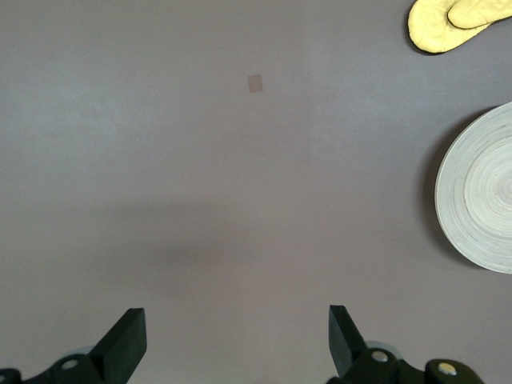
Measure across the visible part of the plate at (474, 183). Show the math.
Real span ≈ 24.5 cm
Edge pixels: (473, 122), (473, 262)
Apparent span = 262 - 122 = 140 px
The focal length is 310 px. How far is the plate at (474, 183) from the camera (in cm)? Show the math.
Depth = focal length × real span / apparent span = 310 × 24.5 / 140 = 54.2 cm
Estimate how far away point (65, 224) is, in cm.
61.1
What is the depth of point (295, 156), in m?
0.561
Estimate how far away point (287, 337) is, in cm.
62.1
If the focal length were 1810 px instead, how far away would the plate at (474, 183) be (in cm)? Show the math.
Depth = focal length × real span / apparent span = 1810 × 24.5 / 140 = 316.8 cm
